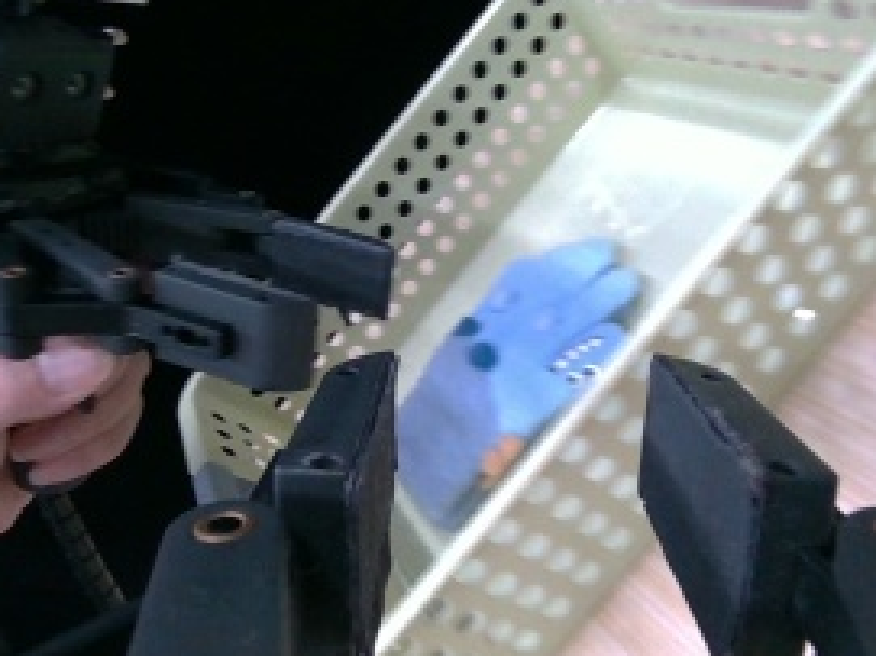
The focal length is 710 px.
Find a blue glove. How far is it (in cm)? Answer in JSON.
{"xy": [522, 357], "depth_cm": 29.1}
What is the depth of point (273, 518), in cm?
6.9
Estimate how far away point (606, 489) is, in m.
0.207
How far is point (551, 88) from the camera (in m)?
0.365
